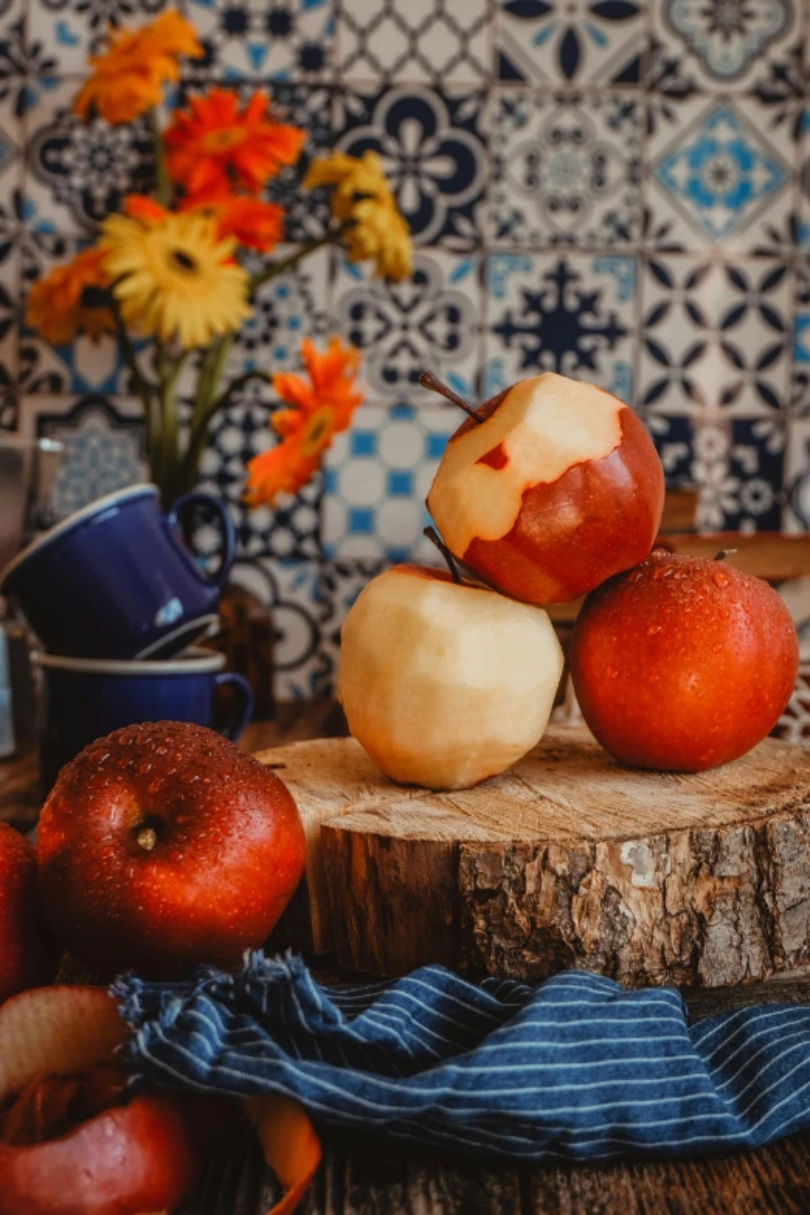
[request] Does a 4 inches opening suffice to grasp the stack of apple at [534, 553] across its width? Reply YES or NO.
[reply] NO.
[request] Before I do anything, I need to know how wide the red apple at [166, 852] is. Tell me briefly.
[reply] Just about 3.3 inches.
[request] Find the true width of the partially peeled apple at [546, 488]. Tell me briefly.
[reply] Around 3.2 inches, I'd say.
